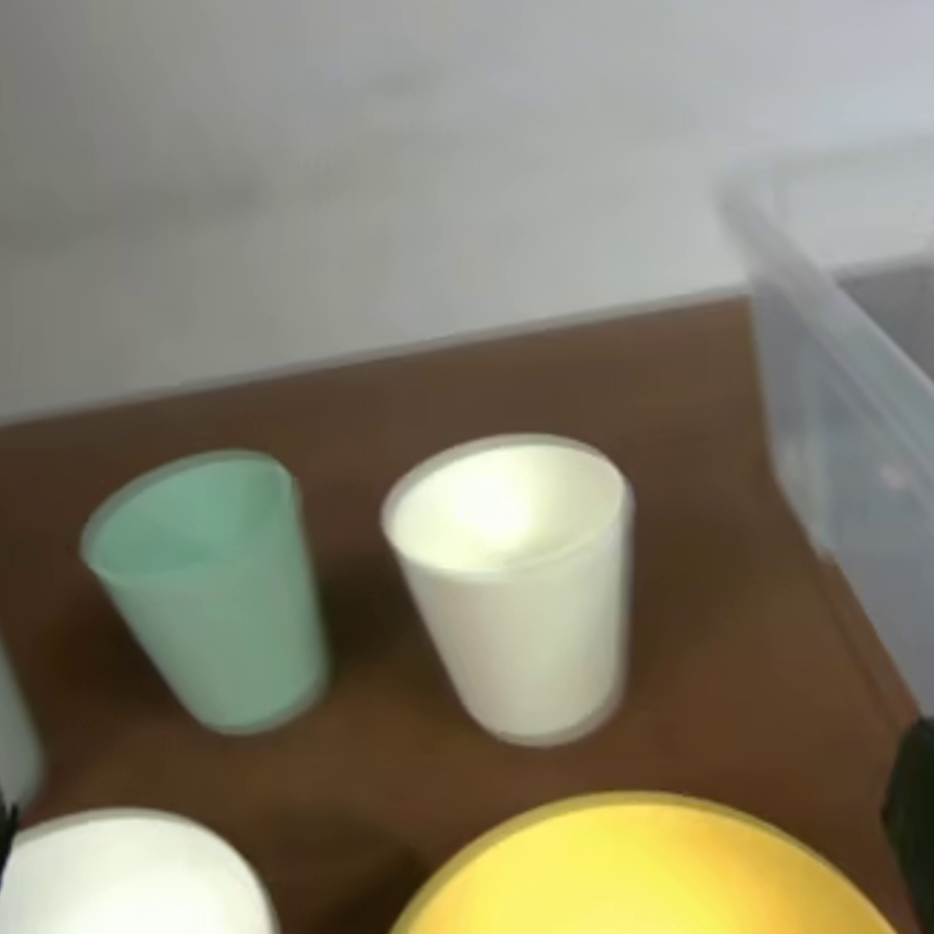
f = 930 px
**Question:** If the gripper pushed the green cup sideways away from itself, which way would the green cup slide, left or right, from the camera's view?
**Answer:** left

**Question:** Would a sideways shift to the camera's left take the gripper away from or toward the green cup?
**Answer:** toward

